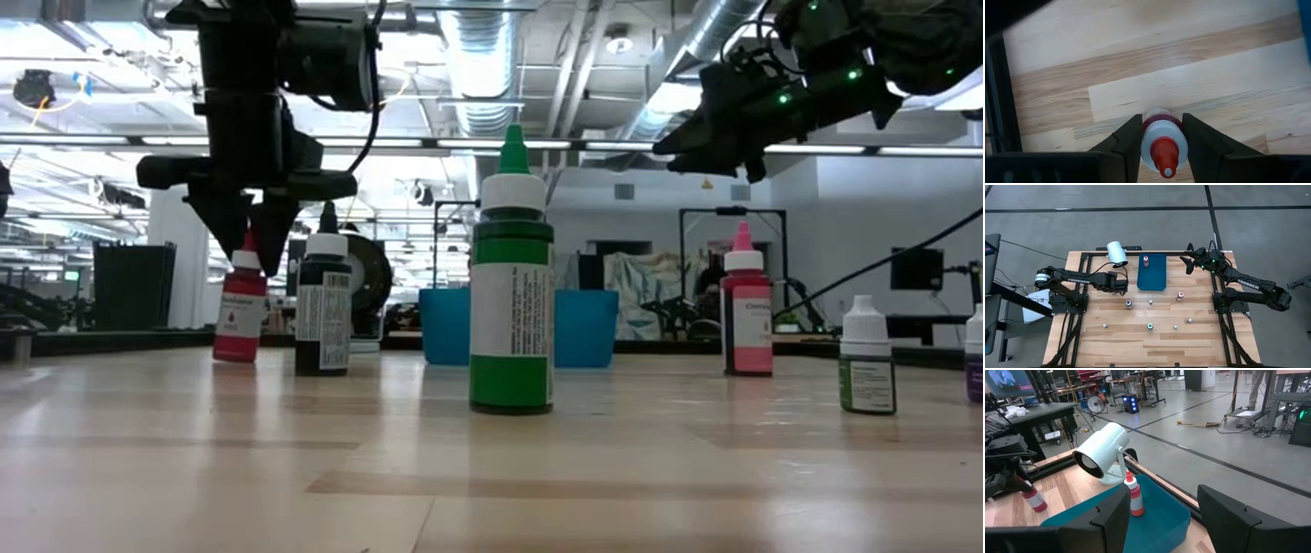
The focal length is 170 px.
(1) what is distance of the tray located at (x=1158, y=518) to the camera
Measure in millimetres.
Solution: approx. 386 millimetres
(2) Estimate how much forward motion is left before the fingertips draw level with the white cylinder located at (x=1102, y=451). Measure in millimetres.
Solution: approx. 334 millimetres
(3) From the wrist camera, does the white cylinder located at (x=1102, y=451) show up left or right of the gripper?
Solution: left
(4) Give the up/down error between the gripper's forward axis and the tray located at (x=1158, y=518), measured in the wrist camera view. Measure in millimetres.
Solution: down: 203 millimetres
